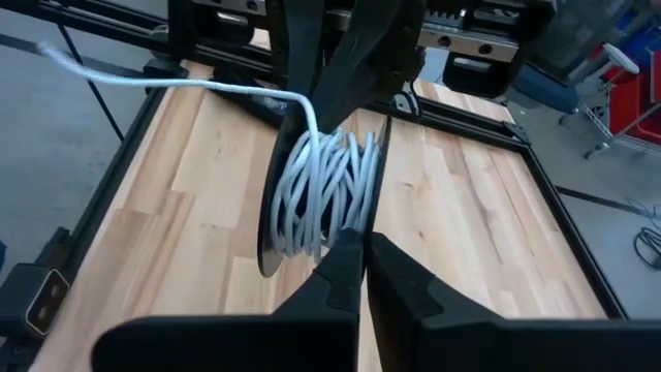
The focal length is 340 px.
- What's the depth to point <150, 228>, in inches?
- 14.4 in
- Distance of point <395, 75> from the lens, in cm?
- 17.2 cm
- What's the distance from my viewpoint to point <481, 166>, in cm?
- 66.4 cm
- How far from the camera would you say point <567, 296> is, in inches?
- 20.6 in
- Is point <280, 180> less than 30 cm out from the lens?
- Yes
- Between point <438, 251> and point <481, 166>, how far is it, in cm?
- 26.4 cm
